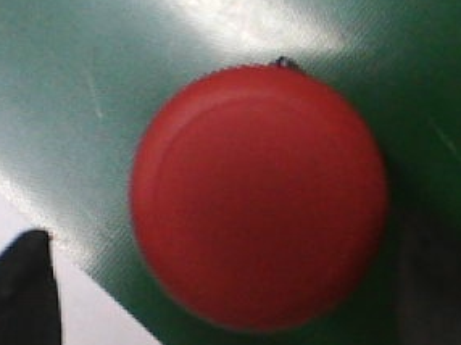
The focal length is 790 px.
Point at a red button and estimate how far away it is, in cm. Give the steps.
Pixel: (261, 197)
Endpoints: (258, 66), (258, 331)
Size in the image = 331 − 66 = 265 px
Actual size ≈ 4.3 cm
Depth = focal length × actual size ÷ size in the image = 790 × 4.3 ÷ 265 = 12.8 cm
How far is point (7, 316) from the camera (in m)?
0.090
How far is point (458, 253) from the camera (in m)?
0.099
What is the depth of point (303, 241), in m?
0.127
